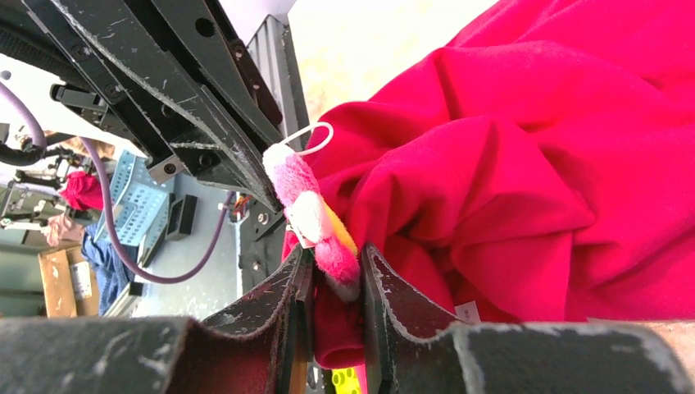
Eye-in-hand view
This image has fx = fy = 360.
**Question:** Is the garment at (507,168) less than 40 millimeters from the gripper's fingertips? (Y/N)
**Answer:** N

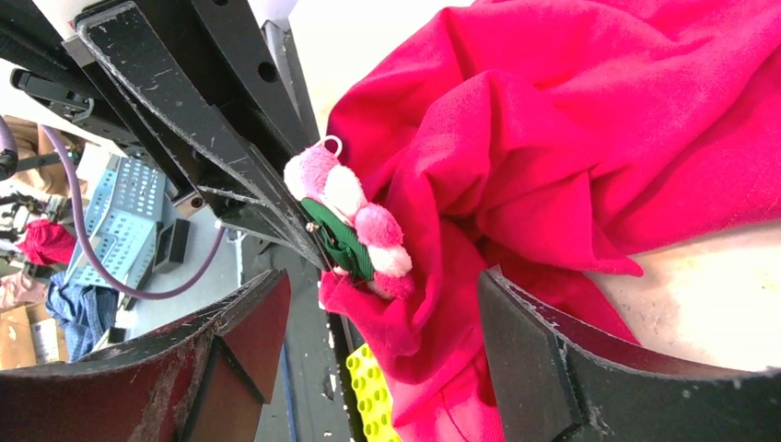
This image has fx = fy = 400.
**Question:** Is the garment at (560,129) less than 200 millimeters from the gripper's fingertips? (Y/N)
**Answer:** Y

